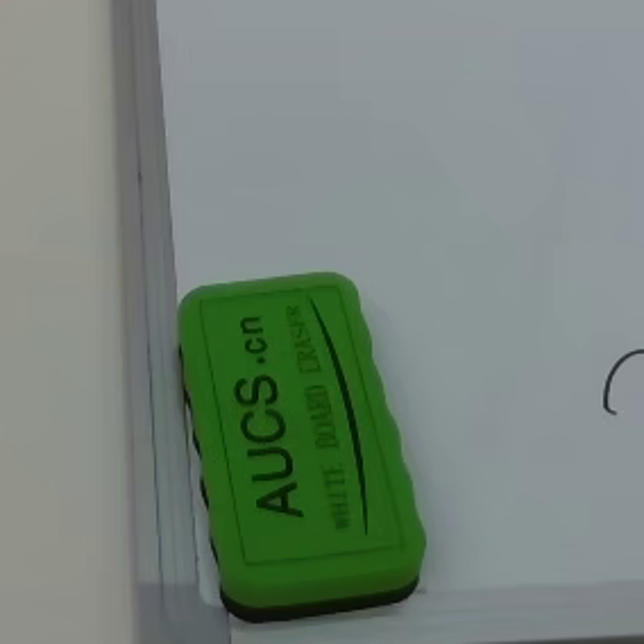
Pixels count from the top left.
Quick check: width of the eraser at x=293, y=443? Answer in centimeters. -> 5.8 centimeters
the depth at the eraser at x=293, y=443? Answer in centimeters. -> 40.3 centimeters
